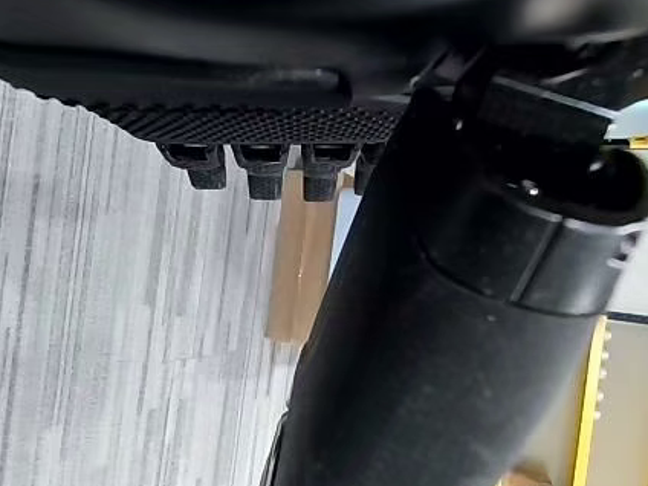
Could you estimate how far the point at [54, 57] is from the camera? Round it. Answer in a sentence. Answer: In camera coordinates, the point at [54, 57] has a depth of 6 cm.
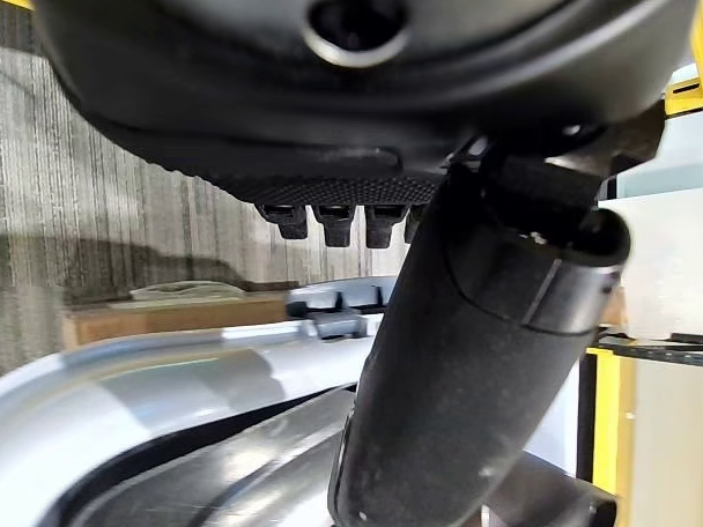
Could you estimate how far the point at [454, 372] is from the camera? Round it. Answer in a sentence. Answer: In camera coordinates, the point at [454, 372] has a depth of 7 cm.
